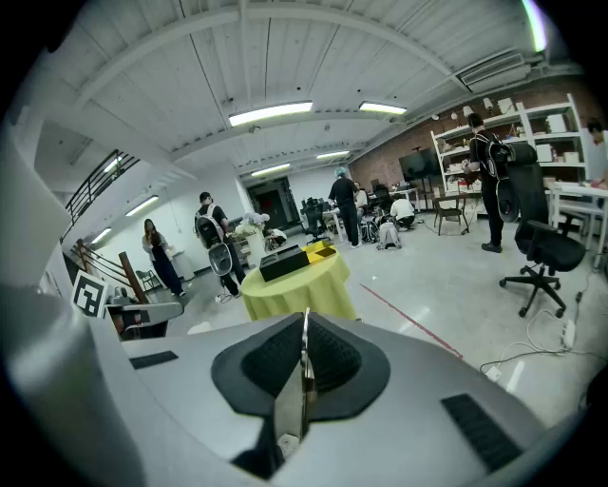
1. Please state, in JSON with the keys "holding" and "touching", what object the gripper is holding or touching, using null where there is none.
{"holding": null, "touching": null}
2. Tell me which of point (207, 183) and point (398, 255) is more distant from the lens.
Point (207, 183)
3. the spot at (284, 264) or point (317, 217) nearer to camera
The spot at (284, 264)
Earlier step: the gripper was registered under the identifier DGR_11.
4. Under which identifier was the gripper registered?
DGR_11
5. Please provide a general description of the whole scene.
The photo shows a spacious indoor workspace with a pale floor, a white ceiling and bright strip lights, seen through a wide-angle lens. Several people are standing or crouching around the room, amid chairs, shelves and equipment. A round table with a yellow-green covering stands near the centre, with dark and yellow items on top.
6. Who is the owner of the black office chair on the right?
The photo cannot show that.
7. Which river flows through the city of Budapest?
The Danube flows through Budapest.
